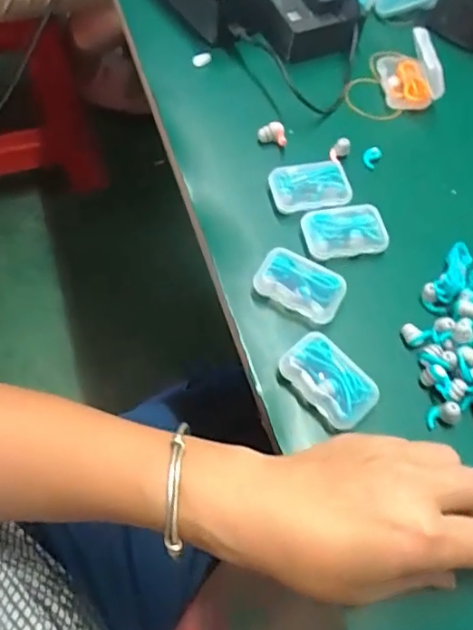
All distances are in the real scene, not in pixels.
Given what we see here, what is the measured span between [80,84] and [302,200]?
0.877 metres

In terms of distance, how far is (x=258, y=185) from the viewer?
40.3 cm

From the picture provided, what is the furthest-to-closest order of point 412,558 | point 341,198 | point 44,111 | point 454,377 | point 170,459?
point 44,111 → point 341,198 → point 454,377 → point 170,459 → point 412,558

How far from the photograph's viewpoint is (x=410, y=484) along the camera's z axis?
261 mm

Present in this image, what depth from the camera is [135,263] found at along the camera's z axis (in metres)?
1.135

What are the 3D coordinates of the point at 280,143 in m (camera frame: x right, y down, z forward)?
(0.033, -0.131, 0.416)

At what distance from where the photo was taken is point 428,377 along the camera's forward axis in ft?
1.132

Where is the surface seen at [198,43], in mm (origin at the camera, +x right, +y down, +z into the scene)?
(-32, -231, 456)

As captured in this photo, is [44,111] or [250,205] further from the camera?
[44,111]

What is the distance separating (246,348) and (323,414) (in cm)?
6.1

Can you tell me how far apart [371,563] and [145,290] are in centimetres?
94.5

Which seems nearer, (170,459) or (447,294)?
(170,459)

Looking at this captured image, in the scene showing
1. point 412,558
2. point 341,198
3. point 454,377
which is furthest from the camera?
point 341,198

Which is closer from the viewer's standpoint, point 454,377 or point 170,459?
point 170,459

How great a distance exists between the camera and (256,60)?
1.445 ft

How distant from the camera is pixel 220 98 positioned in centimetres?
44.1

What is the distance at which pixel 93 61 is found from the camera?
0.998 meters

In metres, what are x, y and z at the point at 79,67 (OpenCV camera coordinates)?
(-0.304, -0.480, 1.028)

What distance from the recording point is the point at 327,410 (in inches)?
12.85

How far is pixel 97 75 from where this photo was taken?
1041 mm

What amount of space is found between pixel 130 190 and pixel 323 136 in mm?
803

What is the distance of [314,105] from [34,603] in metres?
0.393

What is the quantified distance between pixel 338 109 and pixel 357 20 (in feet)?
0.257
